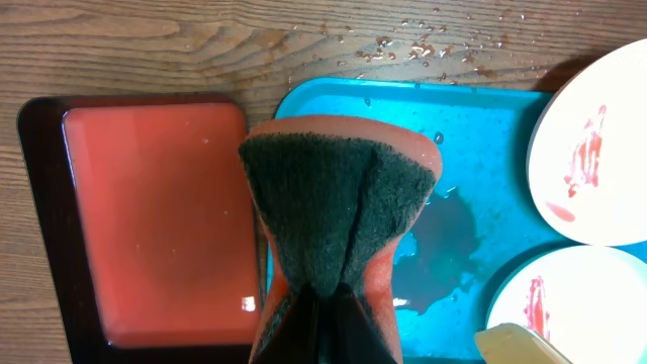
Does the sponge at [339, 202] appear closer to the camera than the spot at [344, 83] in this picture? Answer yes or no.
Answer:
Yes.
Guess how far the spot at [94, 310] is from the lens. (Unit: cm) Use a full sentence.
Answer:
Looking through the camera, the spot at [94, 310] is about 33.7 cm away.
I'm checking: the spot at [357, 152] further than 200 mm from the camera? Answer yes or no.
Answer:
No.
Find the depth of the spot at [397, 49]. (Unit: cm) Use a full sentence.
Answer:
The spot at [397, 49] lies at roughly 29.6 cm from the camera.
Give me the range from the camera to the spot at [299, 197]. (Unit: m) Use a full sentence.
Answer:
In camera coordinates, the spot at [299, 197] has a depth of 0.084 m.
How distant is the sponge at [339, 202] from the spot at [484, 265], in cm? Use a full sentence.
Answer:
The spot at [484, 265] and the sponge at [339, 202] sit about 31.4 cm from each other.
